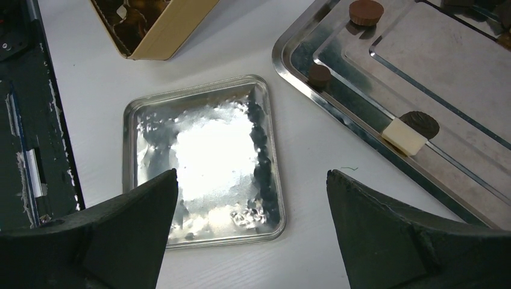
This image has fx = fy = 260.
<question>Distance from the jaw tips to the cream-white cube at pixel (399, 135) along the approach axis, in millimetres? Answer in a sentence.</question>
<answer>Looking down the gripper's axis, the fingertips are behind the cream-white cube at pixel (399, 135) by 87mm.</answer>
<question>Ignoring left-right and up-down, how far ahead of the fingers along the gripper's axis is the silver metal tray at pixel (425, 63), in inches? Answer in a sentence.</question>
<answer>Only counting the approach direction, the silver metal tray at pixel (425, 63) is forward of the fingertip plane by 6.4in.</answer>
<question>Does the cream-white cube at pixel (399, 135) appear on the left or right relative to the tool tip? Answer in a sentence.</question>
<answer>The side of the gripper that the cream-white cube at pixel (399, 135) is on is the right.</answer>
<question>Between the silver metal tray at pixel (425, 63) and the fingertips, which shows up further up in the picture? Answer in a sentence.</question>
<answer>The silver metal tray at pixel (425, 63) is further up in the picture.</answer>
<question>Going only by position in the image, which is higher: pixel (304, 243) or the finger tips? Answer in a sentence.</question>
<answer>In the image, the finger tips appear higher than pixel (304, 243).</answer>
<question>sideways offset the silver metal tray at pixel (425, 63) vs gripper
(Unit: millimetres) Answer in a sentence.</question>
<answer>Centering the tool tip on the silver metal tray at pixel (425, 63) calls for a sideways translation of 185mm right.</answer>
